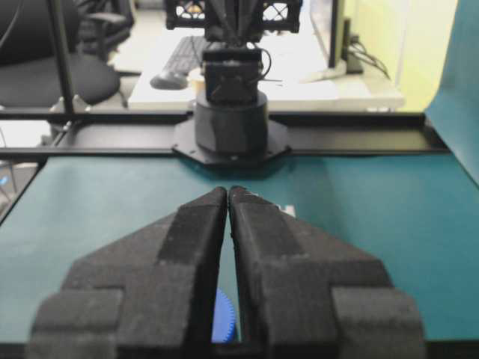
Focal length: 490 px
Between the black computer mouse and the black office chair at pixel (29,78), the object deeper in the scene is the black office chair.
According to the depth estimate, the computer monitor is 1186mm from the camera.
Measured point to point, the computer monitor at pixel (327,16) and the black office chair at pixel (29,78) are 1286mm apart.
